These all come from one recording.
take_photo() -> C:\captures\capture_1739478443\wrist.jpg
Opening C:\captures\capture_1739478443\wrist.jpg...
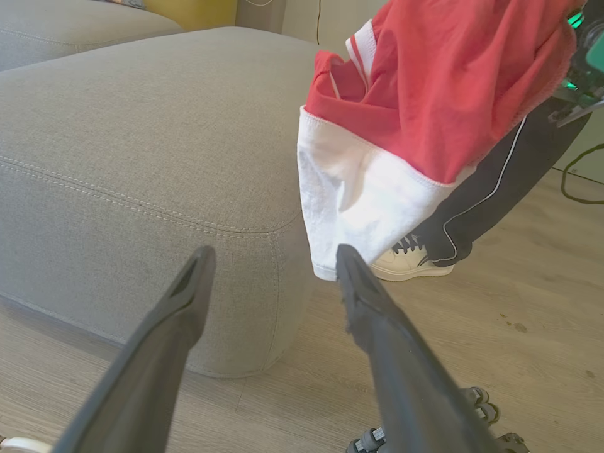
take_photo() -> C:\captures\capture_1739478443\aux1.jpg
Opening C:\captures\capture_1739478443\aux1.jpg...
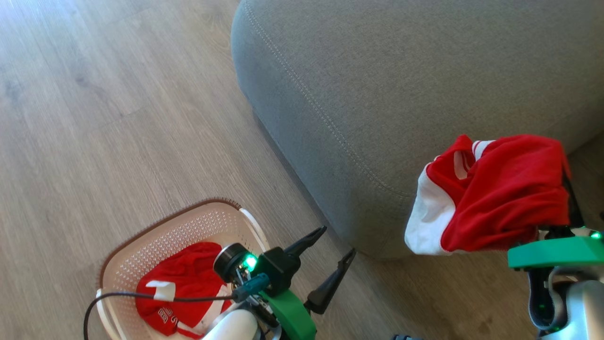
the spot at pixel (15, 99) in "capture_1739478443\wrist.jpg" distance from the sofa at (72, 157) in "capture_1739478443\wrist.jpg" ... 15.0 cm
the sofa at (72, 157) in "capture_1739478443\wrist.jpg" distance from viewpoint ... 30.2 cm
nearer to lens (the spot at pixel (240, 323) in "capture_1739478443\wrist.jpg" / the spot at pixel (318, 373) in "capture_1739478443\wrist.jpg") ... The spot at pixel (240, 323) in "capture_1739478443\wrist.jpg"
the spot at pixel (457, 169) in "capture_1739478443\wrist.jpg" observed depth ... 17.7 cm
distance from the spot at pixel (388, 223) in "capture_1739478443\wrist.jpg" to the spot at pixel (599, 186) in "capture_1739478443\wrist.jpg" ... 221.7 cm
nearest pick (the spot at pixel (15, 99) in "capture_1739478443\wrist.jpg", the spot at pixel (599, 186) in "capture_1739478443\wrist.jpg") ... The spot at pixel (15, 99) in "capture_1739478443\wrist.jpg"
